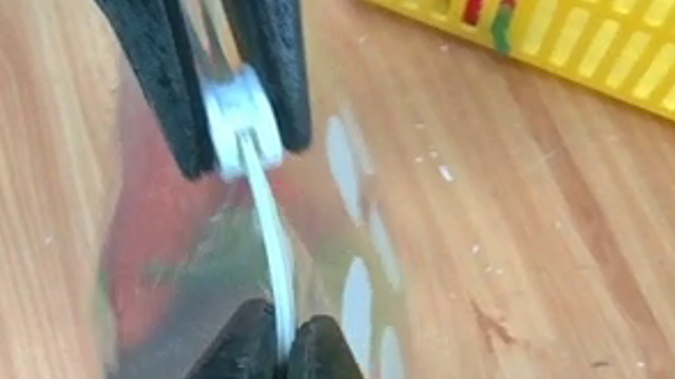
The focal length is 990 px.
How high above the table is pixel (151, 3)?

27.1 cm

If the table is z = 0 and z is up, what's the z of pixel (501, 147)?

0.0 cm

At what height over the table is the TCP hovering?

22.9 cm

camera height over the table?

36.8 cm

